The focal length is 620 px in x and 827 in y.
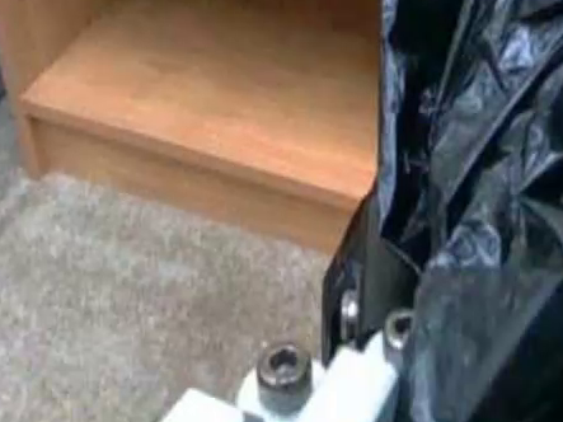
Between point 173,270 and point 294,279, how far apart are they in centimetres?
10.1

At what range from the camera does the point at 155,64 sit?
1.983ft

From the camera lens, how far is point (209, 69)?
0.603 meters

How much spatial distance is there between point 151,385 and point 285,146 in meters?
0.177

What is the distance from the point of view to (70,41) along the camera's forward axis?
61.7 centimetres

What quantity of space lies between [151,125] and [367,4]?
0.864 feet

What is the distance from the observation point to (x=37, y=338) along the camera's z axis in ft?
1.688

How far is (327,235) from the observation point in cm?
54.6

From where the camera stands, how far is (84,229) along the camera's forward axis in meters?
0.580

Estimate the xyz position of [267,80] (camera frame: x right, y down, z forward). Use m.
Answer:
(-0.011, -0.092, 0.593)

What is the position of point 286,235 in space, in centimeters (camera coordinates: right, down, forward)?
(0.7, 1.6, 56.2)

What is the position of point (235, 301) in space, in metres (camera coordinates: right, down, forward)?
(-0.035, 0.056, 0.530)

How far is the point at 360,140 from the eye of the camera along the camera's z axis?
54.3 centimetres

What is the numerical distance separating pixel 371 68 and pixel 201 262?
215 mm

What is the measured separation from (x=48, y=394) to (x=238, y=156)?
191mm

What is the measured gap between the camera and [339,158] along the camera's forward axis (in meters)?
0.530

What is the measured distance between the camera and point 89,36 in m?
0.628
